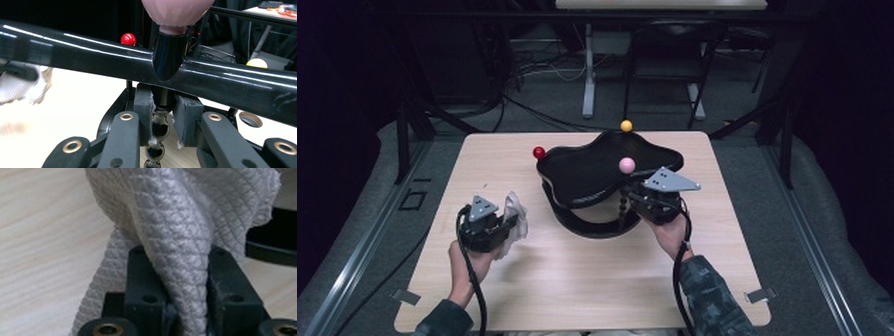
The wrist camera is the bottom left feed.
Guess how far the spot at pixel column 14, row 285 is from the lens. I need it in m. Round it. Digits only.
0.23

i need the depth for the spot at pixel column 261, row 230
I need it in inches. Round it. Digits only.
10

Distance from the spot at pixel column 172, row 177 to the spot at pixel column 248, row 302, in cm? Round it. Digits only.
3

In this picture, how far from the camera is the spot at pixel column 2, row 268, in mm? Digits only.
235

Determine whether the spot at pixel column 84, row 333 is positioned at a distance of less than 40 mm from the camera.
No.

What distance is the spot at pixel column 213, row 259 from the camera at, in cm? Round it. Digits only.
10

